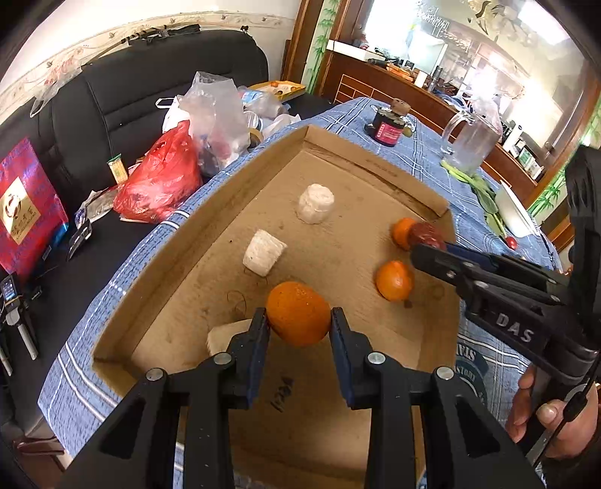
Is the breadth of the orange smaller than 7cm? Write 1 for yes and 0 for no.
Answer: 1
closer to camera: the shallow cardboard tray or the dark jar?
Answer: The shallow cardboard tray
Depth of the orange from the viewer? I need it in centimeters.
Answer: 10.6cm
